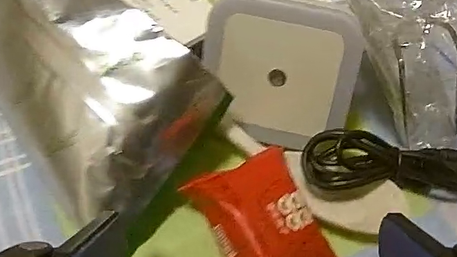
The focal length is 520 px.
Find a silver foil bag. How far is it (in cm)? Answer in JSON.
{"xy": [89, 82], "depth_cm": 19.0}
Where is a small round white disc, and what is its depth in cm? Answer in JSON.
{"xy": [355, 206], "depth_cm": 21.3}
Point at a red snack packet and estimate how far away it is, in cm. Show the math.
Location: (269, 231)
Endpoints: (226, 255), (311, 216)
Size in pixels = √((311 − 226)² + (255 − 216)²) = 94 px
True size ≈ 3.5 cm
Depth = focal length × true size ÷ size in pixels = 520 × 3.5 ÷ 94 = 19.4 cm
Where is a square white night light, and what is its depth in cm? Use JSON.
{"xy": [282, 67], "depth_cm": 21.2}
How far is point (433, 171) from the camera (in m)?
0.21
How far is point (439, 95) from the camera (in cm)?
21.4
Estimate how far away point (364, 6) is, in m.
0.21
